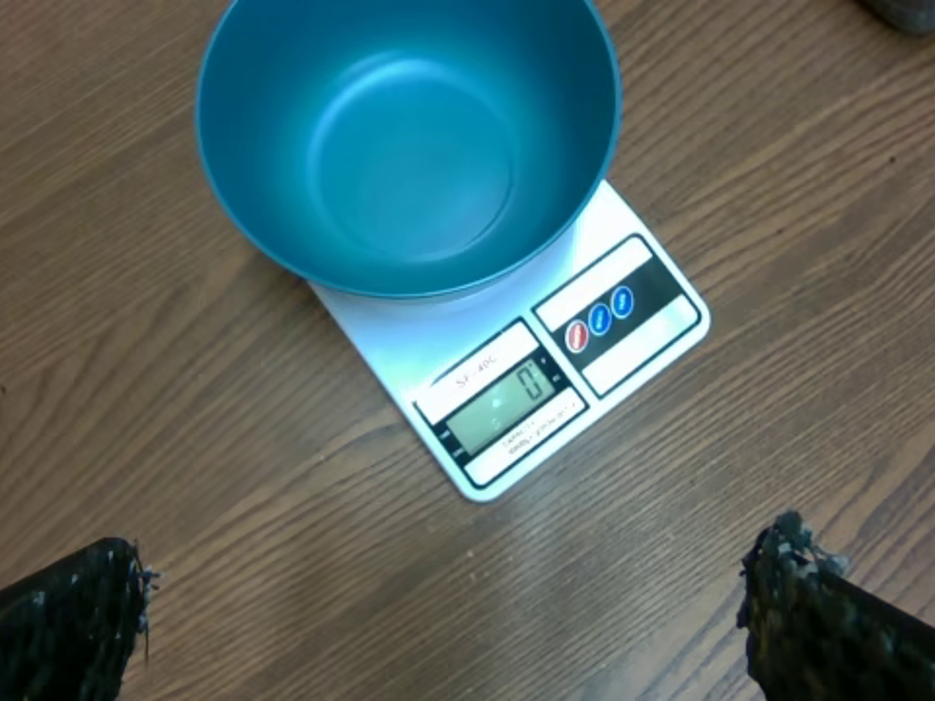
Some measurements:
Question: Determine which is closer to the fingertips between the white scale at (507, 363) and the blue bowl at (411, 117).
Answer: the white scale

